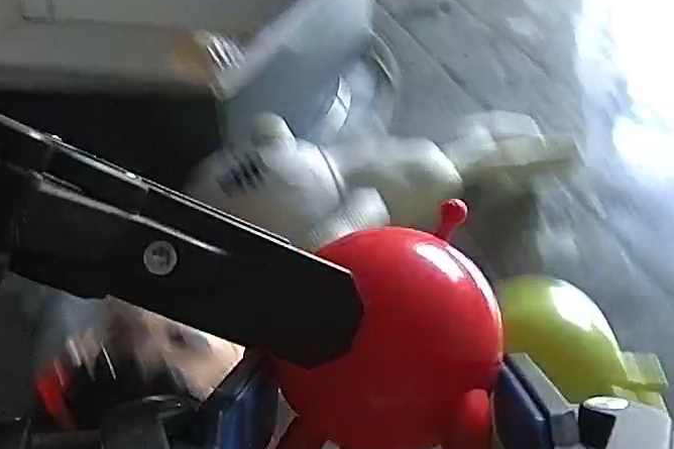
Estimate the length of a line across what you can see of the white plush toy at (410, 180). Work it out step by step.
Physical size ≈ 13.6 cm
Opposite edges: (189, 183), (532, 179)
Size in pixels = sqrt((532 - 189)^2 + (183 - 179)^2) = 343 px
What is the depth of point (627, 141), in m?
0.359
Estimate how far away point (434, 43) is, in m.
0.457
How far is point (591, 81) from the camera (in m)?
0.412
